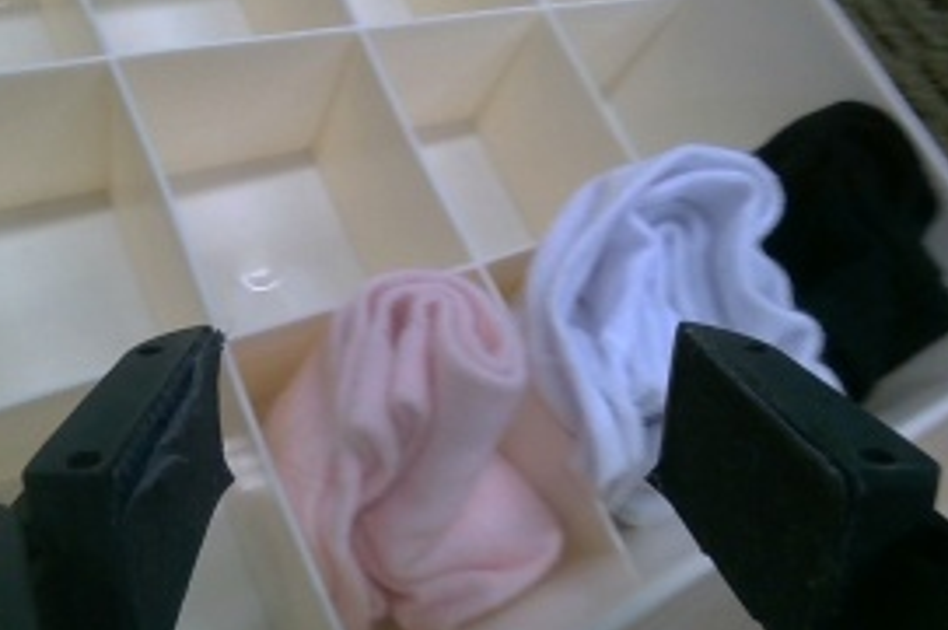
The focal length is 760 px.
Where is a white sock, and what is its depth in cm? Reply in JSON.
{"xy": [659, 278], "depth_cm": 15.6}
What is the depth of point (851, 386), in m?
0.16
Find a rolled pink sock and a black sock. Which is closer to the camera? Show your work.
Rolled pink sock: at (418, 449), depth ~ 13.0 cm
Black sock: at (862, 225), depth ~ 17.1 cm
Comparison: 13.0 < 17.1
Closer to the camera: rolled pink sock
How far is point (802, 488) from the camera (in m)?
0.07
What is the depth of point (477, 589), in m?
0.14
